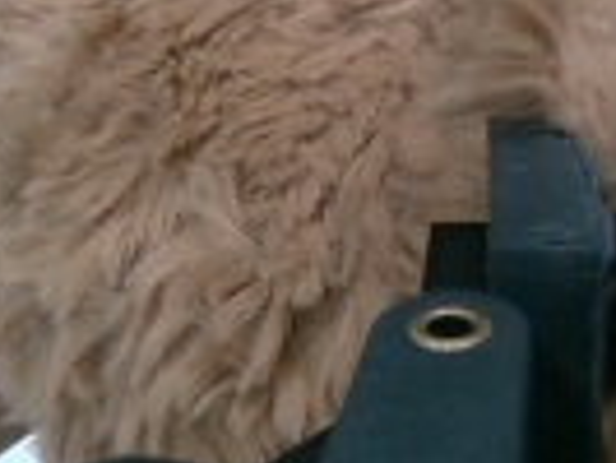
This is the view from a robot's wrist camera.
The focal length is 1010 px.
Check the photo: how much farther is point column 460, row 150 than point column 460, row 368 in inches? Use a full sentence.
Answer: From the camera, point column 460, row 150 is more distant than point column 460, row 368 by 1.7 in.
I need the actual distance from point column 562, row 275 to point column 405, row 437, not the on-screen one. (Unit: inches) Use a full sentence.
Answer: The straight-line distance between point column 562, row 275 and point column 405, row 437 is 0.9 in.
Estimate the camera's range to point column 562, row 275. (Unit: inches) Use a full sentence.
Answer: The range from the camera to point column 562, row 275 is 3.1 in.
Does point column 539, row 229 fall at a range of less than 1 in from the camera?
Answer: No.
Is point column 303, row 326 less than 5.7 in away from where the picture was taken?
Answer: Yes.
